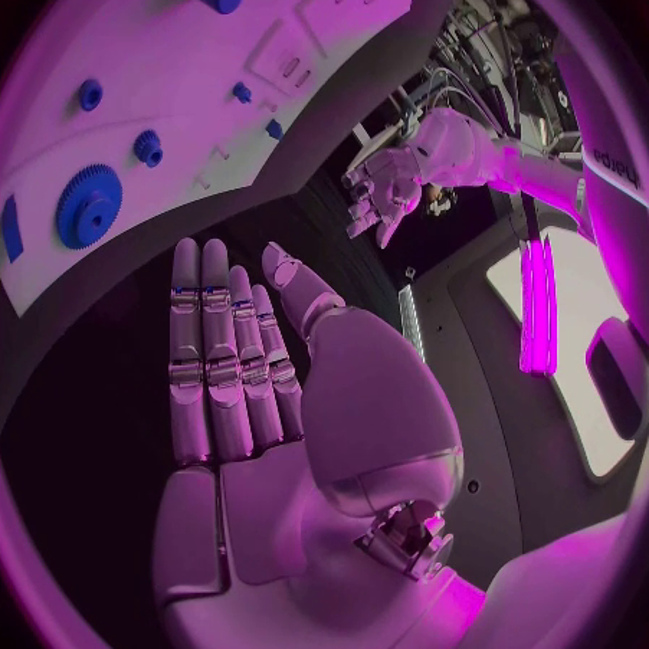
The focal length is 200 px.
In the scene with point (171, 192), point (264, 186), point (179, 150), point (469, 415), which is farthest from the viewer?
point (469, 415)

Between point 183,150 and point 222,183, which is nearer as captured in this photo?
point 183,150

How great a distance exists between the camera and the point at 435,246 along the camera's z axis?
109.75 inches

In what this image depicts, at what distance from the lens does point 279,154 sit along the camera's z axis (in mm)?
339

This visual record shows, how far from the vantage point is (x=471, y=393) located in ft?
4.554

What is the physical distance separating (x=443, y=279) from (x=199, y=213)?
9.863ft

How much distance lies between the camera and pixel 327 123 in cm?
36.7

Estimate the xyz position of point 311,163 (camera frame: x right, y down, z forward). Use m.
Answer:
(-0.039, -0.420, 0.551)

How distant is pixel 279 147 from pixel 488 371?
197.5 centimetres

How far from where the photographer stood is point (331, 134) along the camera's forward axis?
0.455 m

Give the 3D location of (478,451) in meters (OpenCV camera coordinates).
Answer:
(1.182, 0.767, 1.094)

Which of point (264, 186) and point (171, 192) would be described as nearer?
point (171, 192)

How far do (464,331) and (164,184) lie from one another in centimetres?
237.3

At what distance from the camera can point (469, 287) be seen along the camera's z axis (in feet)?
6.813

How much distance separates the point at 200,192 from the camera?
0.219 metres

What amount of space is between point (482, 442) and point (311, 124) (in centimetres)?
180.9

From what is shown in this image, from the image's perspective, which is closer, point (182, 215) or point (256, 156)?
point (182, 215)

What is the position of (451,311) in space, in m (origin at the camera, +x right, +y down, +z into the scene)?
(1.549, -0.129, 2.093)

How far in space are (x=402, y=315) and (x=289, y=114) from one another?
2.814 metres

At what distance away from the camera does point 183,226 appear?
0.253 meters

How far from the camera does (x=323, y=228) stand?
1.743 m

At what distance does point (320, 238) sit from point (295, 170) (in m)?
1.162

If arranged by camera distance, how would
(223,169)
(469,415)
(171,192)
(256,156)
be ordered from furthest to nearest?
(469,415), (256,156), (223,169), (171,192)
